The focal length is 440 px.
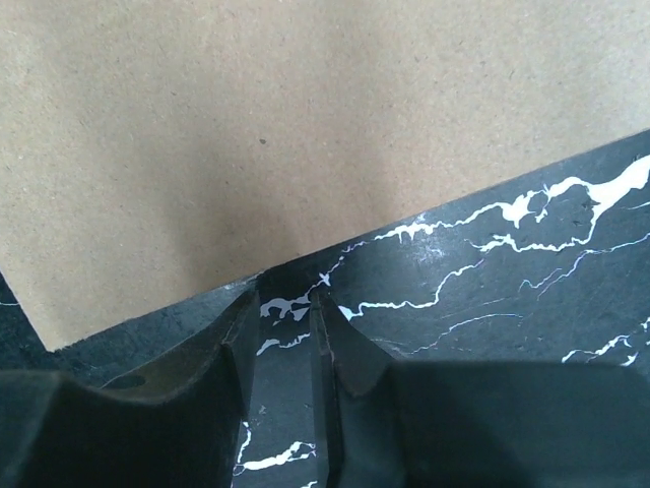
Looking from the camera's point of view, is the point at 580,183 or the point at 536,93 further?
the point at 580,183

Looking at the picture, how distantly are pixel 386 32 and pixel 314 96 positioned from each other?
19 mm

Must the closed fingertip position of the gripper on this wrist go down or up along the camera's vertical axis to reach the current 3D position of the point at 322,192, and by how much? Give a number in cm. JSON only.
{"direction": "up", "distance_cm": 3.0}

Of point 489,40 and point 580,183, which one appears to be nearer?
point 489,40

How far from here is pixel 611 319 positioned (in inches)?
6.34

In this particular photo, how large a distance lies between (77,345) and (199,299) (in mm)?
52

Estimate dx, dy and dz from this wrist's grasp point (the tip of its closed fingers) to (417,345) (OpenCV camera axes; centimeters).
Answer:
(4.9, 1.8, 1.5)

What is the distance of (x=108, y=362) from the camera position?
0.538 ft

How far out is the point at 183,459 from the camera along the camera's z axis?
0.065m

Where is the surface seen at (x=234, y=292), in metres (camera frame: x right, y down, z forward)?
(-0.033, 0.017, 0.157)

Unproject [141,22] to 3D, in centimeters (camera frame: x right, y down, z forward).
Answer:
(-3.7, -4.4, 8.6)

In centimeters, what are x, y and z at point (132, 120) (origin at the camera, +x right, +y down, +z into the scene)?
(-4.1, -2.6, 9.1)

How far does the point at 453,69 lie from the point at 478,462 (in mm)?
82

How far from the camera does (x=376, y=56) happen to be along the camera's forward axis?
90 mm

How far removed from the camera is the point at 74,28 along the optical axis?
0.284 ft

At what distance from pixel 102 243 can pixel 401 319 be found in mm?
104

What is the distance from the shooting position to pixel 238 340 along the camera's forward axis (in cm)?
11.7

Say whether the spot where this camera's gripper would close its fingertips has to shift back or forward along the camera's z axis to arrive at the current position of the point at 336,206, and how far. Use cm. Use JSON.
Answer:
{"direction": "back", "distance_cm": 5.1}

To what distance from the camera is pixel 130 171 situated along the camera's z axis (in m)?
0.093

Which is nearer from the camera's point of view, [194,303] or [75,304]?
[75,304]

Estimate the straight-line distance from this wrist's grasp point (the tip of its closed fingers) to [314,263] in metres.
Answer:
0.017

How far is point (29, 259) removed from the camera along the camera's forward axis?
0.323ft

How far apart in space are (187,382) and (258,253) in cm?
3.6

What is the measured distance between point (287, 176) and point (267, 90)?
0.018m

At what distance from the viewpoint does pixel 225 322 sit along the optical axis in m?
0.110
